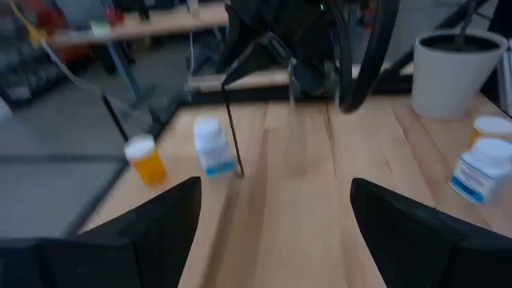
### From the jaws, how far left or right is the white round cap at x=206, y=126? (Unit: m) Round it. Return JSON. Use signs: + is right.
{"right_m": -0.08}

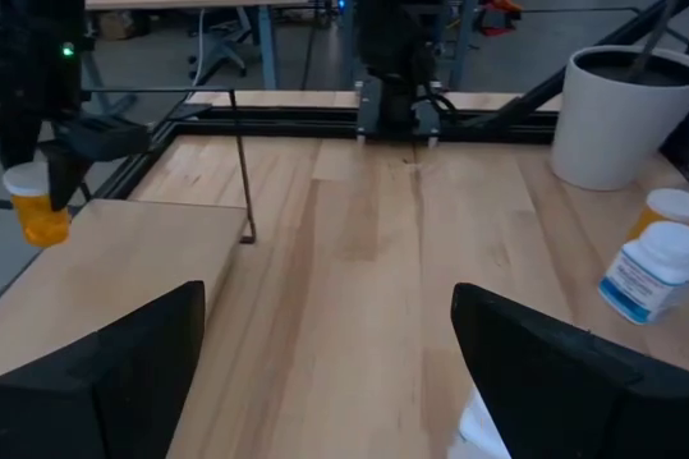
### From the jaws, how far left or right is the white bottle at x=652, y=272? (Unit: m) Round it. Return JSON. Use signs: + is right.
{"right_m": 0.28}

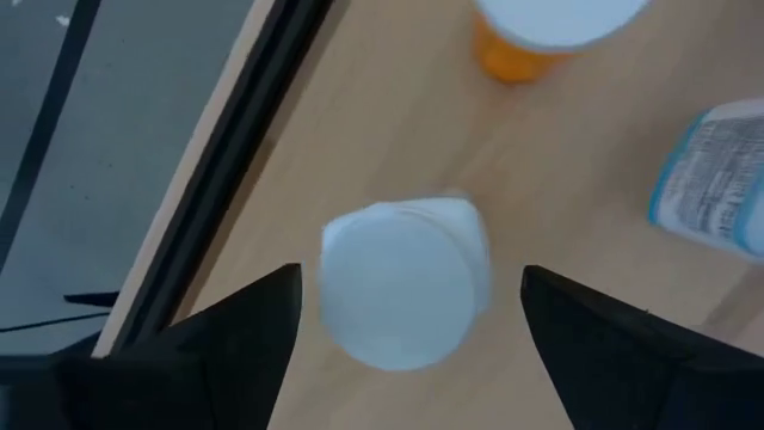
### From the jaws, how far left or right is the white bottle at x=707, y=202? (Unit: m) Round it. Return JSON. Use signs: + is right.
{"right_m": 0.09}

